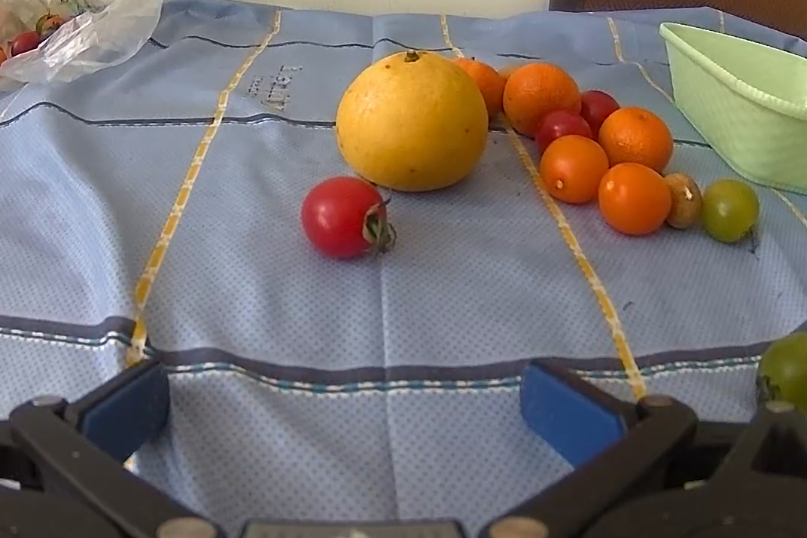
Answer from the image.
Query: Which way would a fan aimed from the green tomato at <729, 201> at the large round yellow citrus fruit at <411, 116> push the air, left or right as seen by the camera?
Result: left
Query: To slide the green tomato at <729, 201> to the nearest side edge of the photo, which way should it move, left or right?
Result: right
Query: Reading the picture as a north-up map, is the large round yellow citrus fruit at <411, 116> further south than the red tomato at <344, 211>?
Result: no
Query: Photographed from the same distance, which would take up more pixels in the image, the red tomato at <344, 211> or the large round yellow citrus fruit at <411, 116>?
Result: the large round yellow citrus fruit
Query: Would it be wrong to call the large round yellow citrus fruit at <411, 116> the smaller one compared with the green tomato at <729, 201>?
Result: yes
